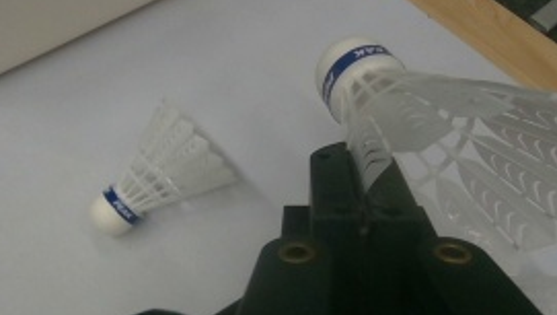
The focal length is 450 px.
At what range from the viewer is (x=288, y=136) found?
31.1cm

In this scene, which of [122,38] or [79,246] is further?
[122,38]

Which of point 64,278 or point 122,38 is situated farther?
point 122,38

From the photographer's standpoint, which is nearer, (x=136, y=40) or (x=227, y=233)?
(x=227, y=233)

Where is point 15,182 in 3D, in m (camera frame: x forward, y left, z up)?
(0.281, 0.160, -0.015)

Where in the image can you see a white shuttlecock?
(444, 118)

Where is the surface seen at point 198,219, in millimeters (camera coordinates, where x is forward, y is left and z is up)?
(277, 49, -38)

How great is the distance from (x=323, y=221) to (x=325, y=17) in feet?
1.043

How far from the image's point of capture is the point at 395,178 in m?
0.094

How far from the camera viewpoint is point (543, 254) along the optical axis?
281 mm

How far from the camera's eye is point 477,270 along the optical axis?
0.066 metres

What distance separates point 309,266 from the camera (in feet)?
0.228

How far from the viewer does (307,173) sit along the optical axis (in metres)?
0.298

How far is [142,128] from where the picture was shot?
306 mm

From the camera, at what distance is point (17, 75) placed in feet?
1.047

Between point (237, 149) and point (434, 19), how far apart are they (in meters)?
0.239

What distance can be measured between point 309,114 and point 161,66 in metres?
0.114

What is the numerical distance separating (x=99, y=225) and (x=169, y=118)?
71mm
